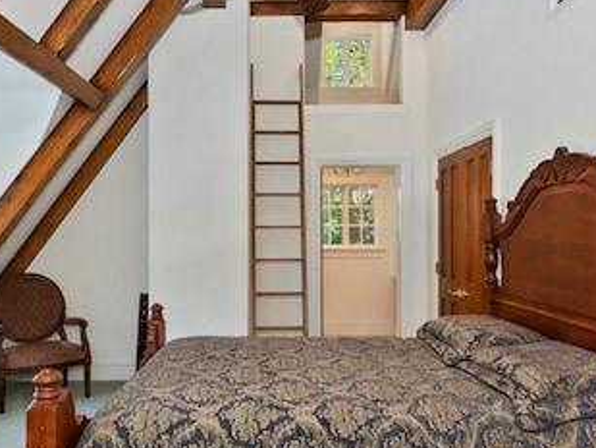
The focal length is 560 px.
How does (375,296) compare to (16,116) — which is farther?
(375,296)

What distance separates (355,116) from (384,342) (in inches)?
99.7

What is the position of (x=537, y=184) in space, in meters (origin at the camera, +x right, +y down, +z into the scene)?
(1.17, -0.19, 2.77)

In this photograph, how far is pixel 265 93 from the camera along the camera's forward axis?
504cm

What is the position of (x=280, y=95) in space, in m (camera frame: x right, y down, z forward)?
(-0.16, -1.16, 5.07)

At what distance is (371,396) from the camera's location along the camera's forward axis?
191 cm

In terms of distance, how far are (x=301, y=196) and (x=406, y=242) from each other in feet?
3.23

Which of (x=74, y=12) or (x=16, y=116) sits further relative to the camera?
(x=16, y=116)

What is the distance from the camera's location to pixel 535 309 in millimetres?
2747

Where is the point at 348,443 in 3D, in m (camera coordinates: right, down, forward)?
(0.16, 0.70, 1.76)

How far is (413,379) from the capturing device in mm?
2140

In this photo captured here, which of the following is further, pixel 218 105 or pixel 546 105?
pixel 218 105

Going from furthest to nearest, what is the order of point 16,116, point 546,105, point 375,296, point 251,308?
1. point 375,296
2. point 251,308
3. point 16,116
4. point 546,105

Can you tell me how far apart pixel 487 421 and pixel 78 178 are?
13.7 feet

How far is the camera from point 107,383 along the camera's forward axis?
16.1 feet

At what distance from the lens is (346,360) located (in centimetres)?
252

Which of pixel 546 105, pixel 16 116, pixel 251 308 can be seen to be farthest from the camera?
pixel 251 308

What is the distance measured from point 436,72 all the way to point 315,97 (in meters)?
1.78

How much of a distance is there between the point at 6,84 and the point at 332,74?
363 centimetres

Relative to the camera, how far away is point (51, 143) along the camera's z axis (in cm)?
383

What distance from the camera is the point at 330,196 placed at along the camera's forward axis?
7122mm

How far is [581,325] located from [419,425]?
98cm

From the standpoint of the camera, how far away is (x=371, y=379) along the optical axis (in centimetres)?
212
